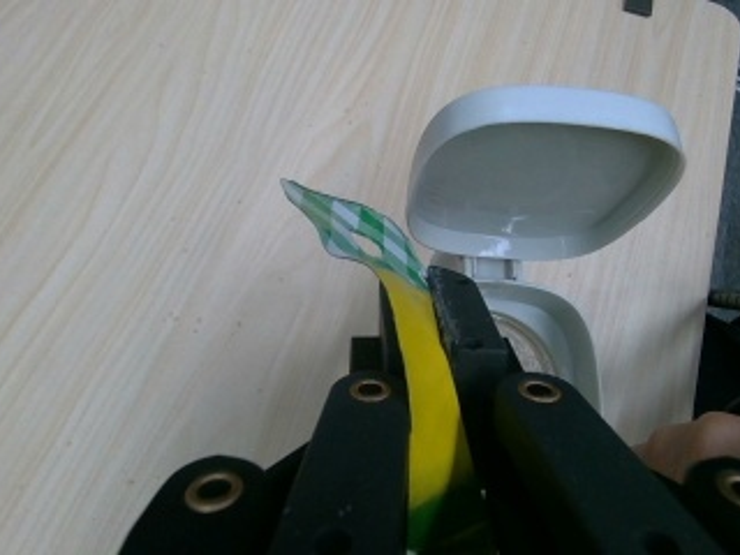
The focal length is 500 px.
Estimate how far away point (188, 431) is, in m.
0.259
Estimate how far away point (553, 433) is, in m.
0.063
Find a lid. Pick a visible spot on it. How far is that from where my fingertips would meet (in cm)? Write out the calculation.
Where the fingertips would meet: pixel (422, 310), depth ~ 11.4 cm
Lid: pixel (546, 163), depth ~ 14.5 cm
Forward = object depth - fingertip depth = 14.5 - 11.4 = 3.1 cm
Right of the fingertips ~ 3.9 cm
Down from the fingertips ~ -4.1 cm
Distance = sqrt(forward**2 + right**2 + down**2) = sqrt(3.1**2 + 3.9**2 + (-4.1)**2) = 6.5 cm
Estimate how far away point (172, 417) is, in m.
0.260
